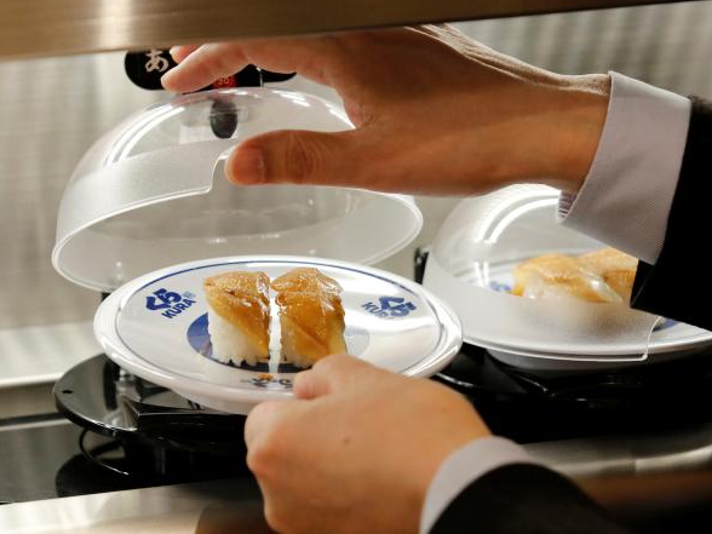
Operator: will need to grip the glazed fish slice at pixel (x=309, y=316), how wide is it
(in cm) Answer in JSON.
Robot: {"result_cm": 2.5}
Operator: Measure how far the glazed fish slice at pixel (x=309, y=316) and the clear plastic dome cover at pixel (x=195, y=200) are from each other. (in cm) Answer in JSON.
Robot: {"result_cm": 11.4}
Operator: Figure out the length of the plate with blue logo at pixel (x=185, y=346). (in cm) Answer in JSON.
Robot: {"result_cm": 14.8}
